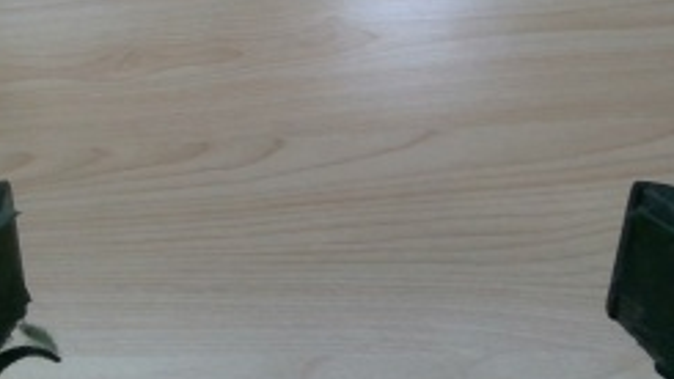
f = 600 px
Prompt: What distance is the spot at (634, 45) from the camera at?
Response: 0.284 meters.

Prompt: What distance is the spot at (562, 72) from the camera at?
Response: 0.277 meters.

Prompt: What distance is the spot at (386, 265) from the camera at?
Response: 0.229 meters.

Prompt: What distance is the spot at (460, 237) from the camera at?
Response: 0.234 meters.

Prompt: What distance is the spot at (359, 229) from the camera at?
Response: 0.237 meters.

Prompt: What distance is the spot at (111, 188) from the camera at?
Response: 0.252 meters.

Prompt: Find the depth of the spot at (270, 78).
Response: 0.283 meters.

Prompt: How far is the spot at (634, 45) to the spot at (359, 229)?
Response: 0.156 meters.

